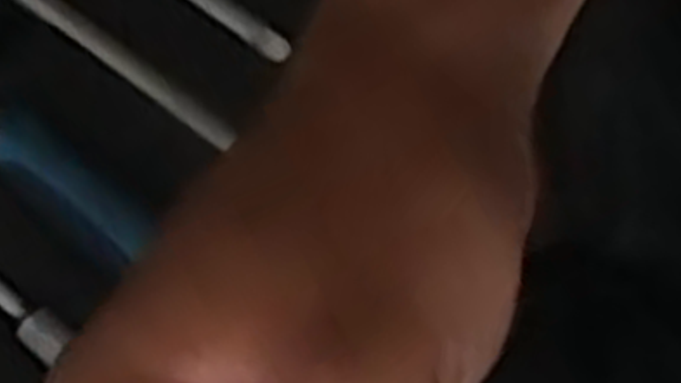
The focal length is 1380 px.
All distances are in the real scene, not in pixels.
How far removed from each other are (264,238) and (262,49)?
267mm

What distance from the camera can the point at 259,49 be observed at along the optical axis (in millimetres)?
494

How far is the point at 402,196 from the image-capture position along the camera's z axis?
0.234 m

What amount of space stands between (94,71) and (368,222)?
0.931 ft

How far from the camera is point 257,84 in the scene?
1.584 ft

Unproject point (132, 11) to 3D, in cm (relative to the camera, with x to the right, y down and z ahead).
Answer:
(-7.5, -6.6, 51.3)

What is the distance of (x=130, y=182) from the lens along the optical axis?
0.460m

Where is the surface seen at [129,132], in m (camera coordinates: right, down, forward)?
(-0.070, -0.020, 0.472)

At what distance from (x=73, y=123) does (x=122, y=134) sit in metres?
0.019

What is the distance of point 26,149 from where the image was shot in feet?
1.558

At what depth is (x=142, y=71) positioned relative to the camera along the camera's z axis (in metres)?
0.490

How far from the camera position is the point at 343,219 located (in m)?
0.232

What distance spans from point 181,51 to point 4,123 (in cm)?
6.4

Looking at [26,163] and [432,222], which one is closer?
[432,222]

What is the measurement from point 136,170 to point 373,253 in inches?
9.61

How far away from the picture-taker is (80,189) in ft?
1.513

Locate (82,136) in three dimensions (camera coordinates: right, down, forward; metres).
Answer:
(-0.086, -0.019, 0.474)

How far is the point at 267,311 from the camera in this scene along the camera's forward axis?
0.228 meters

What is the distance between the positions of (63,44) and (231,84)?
71 millimetres
